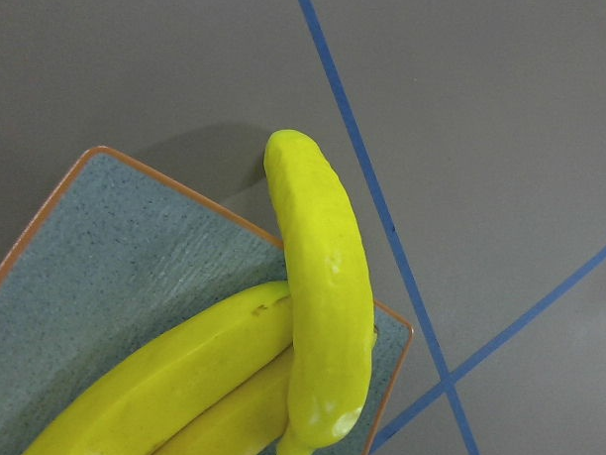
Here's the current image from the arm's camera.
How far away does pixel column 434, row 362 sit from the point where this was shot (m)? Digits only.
0.370
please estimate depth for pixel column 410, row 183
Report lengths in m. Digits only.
0.367
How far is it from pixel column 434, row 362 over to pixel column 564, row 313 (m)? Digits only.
0.171
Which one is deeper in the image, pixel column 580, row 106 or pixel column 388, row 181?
pixel column 580, row 106
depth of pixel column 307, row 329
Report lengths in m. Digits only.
0.206
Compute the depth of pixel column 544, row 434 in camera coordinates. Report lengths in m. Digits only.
0.427
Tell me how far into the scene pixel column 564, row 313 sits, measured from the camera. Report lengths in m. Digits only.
0.449
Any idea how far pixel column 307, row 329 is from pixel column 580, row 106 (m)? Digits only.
0.429
